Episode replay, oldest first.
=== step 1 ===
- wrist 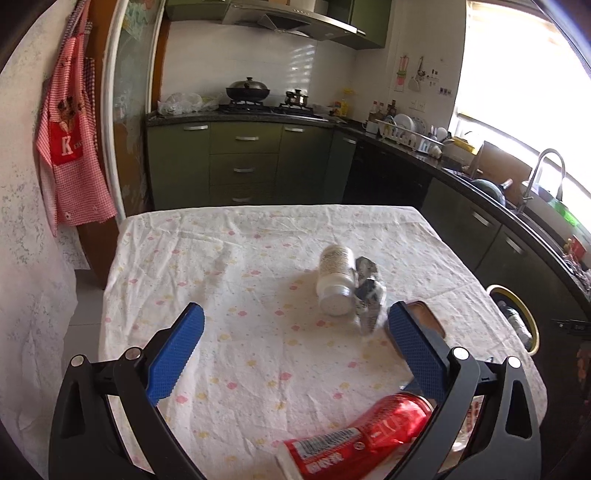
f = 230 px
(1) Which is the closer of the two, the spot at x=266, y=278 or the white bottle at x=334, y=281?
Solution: Closer: the white bottle at x=334, y=281
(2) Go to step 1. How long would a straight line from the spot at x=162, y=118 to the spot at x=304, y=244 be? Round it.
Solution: approx 130 cm
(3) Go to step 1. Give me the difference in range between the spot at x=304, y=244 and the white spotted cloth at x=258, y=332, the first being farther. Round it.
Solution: 14 cm farther.
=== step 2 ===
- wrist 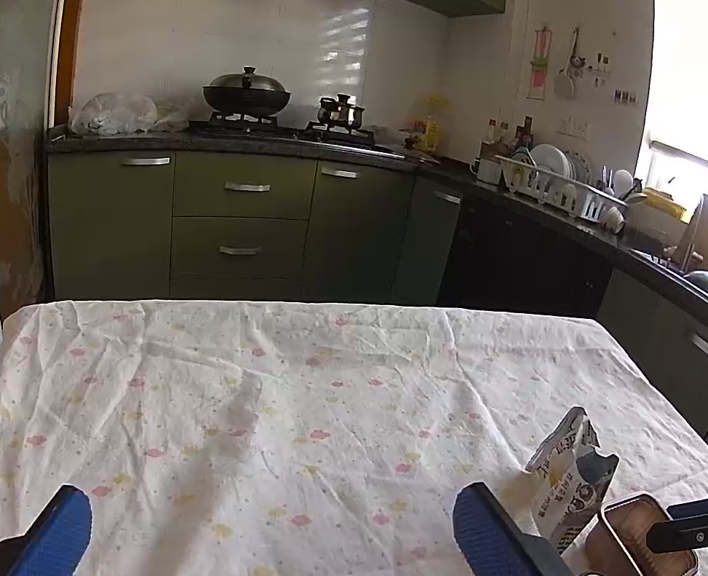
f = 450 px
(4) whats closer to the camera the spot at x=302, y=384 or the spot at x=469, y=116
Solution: The spot at x=302, y=384 is in front.
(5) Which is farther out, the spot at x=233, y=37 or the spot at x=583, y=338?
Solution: Farther: the spot at x=233, y=37
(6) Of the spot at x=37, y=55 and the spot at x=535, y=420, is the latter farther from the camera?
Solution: no
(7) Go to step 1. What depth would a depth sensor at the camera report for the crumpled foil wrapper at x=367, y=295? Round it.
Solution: Looks like 22 cm.
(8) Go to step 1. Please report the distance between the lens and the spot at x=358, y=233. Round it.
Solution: About 41 cm from the camera.
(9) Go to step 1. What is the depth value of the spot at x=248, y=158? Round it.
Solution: It's 142 cm away.
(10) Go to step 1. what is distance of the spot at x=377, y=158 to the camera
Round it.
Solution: 119 cm from the camera.
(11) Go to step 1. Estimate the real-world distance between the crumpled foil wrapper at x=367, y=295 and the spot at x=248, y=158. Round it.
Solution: About 140 cm apart.
